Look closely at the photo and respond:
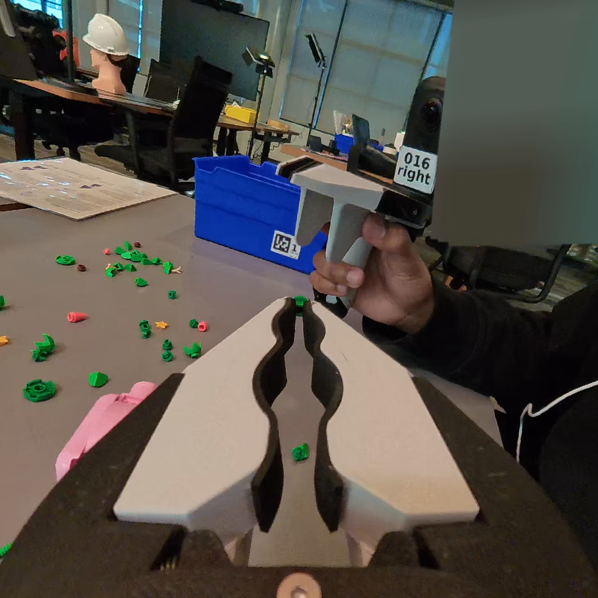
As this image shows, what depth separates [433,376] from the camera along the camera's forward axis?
1.234ft

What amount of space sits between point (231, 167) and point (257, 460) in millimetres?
622

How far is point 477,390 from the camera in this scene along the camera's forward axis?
37.4 cm

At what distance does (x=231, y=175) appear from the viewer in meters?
0.51

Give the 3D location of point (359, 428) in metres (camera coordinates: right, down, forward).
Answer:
(0.013, 0.028, 0.078)

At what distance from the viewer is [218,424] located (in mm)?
79

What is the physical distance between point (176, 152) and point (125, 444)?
2.41m

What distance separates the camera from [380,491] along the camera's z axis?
0.06 meters

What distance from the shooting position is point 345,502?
0.07 meters

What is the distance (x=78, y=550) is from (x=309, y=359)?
0.953 feet

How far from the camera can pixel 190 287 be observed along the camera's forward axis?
0.41 meters

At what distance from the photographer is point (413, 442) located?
0.242 ft

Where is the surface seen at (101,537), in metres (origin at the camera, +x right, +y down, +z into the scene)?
(-0.031, 0.038, 0.057)

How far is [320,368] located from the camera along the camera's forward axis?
0.342 feet

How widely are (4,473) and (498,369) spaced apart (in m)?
0.39

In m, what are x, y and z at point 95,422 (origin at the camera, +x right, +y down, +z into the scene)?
(-0.087, 0.054, 0.159)
